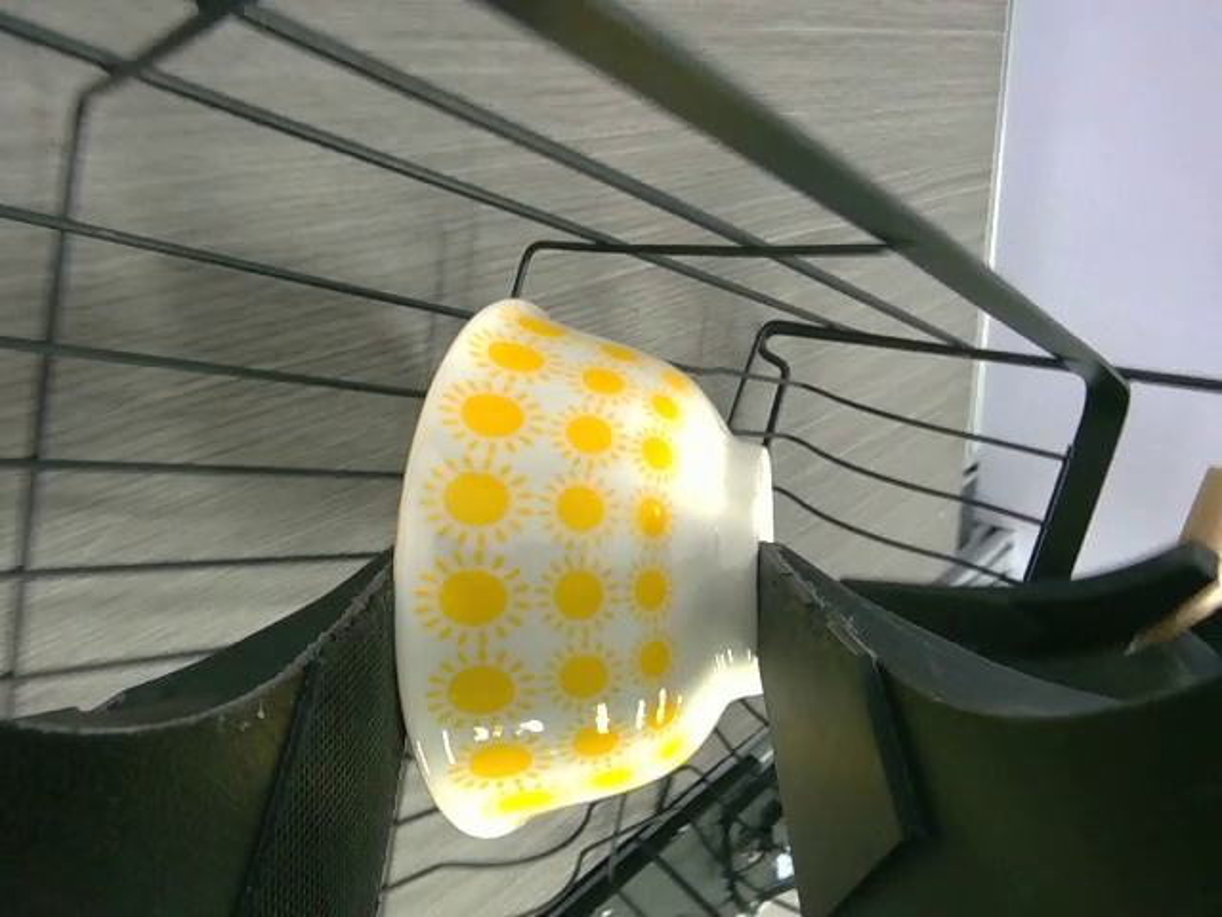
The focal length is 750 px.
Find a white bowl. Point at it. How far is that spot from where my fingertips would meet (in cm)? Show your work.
Where the fingertips would meet: at (595, 554), depth: about 14.9 cm
White bowl: at (587, 511), depth: about 11.6 cm
Ahead = object depth - fingertip depth = 11.6 - 14.9 = -3.3 cm
Right of the fingertips: about -0.1 cm
Down from the fingertips: about -1.1 cm
Distance = sqrt(ahead^2 + right^2 + down^2) = sqrt((-3.3)^2 + (-0.1)^2 + (-1.1)^2) = 3.5 cm
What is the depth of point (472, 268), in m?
0.25
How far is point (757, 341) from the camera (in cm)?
36.4
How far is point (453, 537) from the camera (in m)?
0.11
